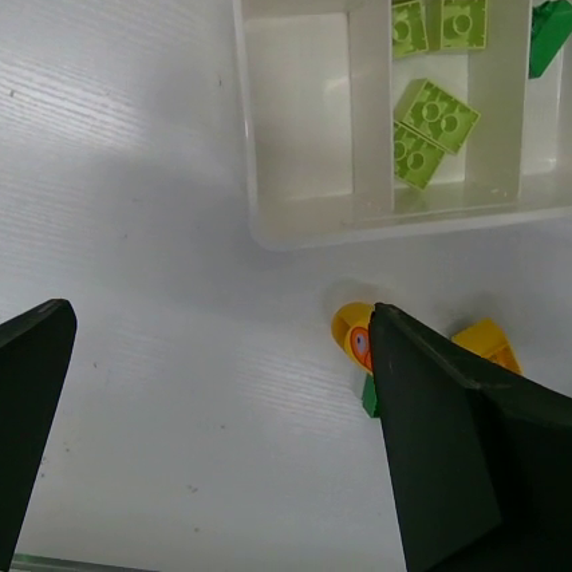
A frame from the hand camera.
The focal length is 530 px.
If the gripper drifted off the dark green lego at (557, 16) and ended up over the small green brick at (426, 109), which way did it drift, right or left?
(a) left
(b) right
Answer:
(a) left
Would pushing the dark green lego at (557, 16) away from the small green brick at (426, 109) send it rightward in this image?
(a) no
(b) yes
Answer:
(b) yes
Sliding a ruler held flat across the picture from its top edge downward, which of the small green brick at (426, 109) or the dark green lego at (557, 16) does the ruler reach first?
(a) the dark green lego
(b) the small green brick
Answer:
(a) the dark green lego
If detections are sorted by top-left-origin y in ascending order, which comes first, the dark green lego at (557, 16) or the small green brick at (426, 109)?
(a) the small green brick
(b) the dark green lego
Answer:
(b) the dark green lego
